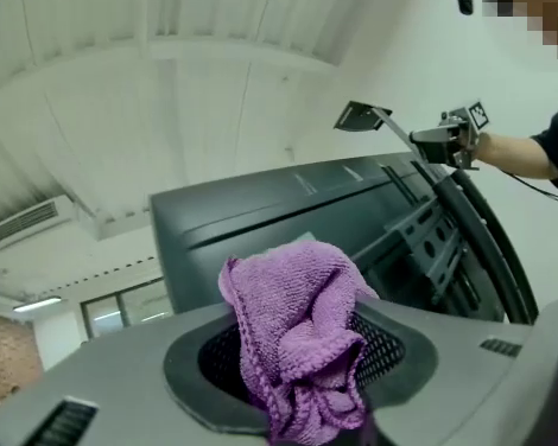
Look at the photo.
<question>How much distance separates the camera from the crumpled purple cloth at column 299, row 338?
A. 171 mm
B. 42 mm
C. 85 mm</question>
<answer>C</answer>
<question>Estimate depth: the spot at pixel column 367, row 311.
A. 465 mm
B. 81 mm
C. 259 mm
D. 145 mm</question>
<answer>B</answer>
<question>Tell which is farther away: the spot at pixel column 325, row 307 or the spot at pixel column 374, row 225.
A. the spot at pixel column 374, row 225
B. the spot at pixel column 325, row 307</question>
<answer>A</answer>
